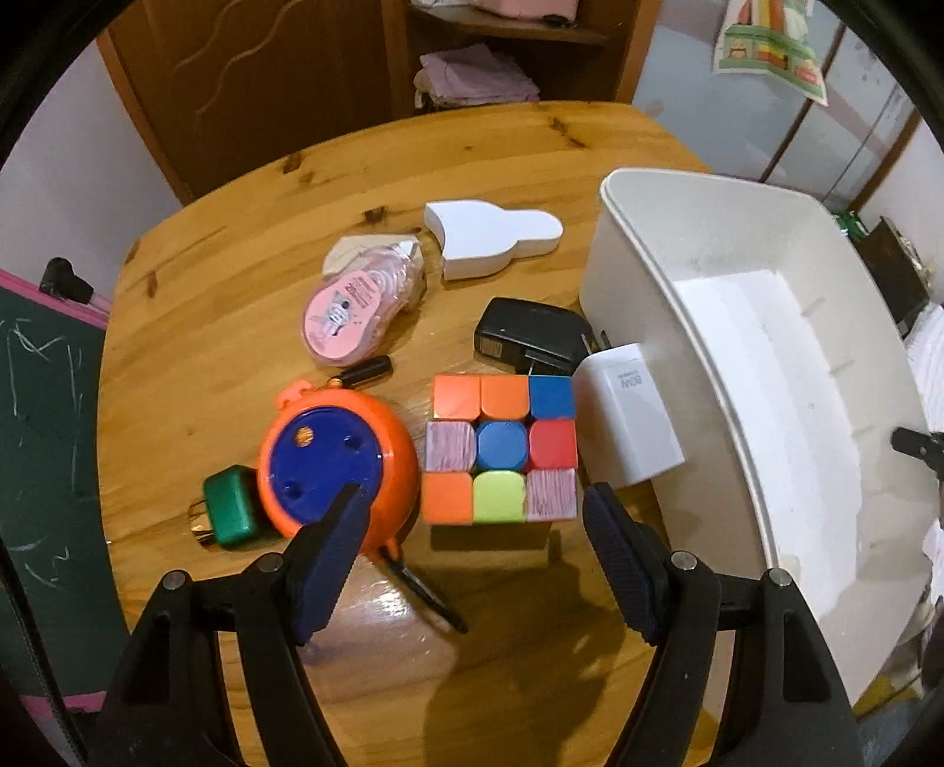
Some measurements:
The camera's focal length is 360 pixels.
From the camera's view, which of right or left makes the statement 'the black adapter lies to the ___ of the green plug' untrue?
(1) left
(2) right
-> (1)
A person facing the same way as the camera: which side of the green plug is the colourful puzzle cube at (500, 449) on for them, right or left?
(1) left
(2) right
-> (2)
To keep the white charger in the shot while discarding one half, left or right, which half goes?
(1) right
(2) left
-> (2)
